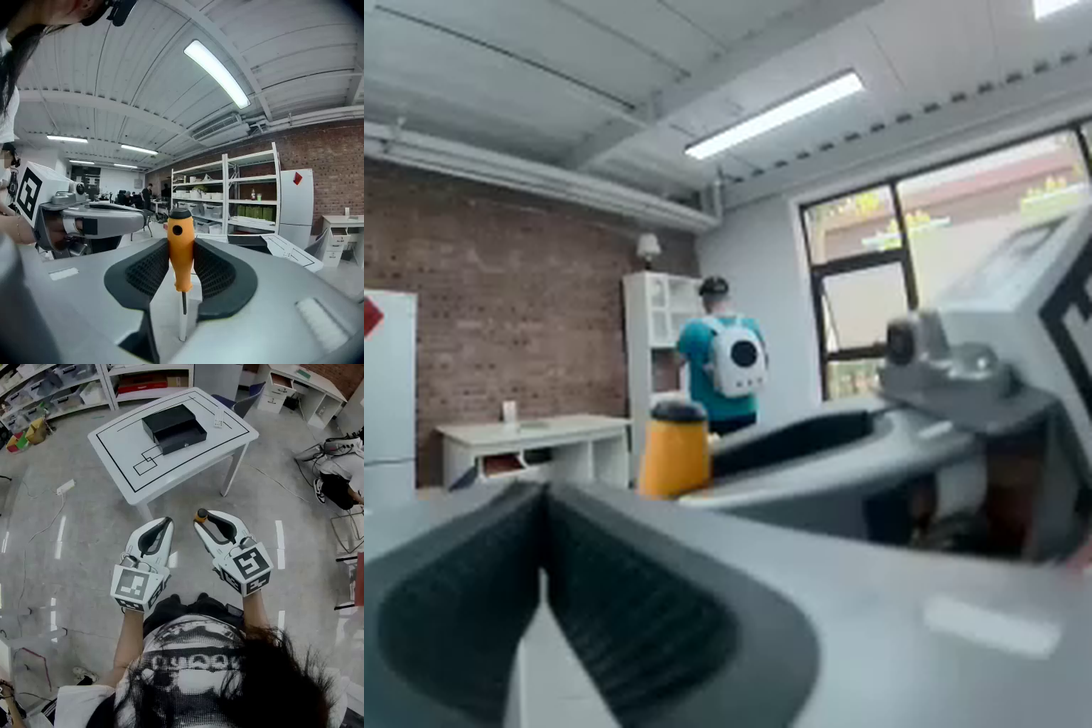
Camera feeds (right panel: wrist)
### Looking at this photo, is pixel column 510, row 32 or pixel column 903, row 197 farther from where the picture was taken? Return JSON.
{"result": "pixel column 903, row 197"}

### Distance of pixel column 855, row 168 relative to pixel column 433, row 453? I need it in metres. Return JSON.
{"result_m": 4.39}

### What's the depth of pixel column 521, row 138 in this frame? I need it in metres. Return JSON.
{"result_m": 2.71}

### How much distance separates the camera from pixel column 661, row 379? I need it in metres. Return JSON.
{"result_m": 4.08}

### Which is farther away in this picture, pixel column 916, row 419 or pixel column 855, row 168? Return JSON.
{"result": "pixel column 855, row 168"}

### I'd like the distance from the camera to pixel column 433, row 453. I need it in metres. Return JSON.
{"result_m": 2.33}

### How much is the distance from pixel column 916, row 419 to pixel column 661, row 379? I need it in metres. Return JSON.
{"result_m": 3.96}

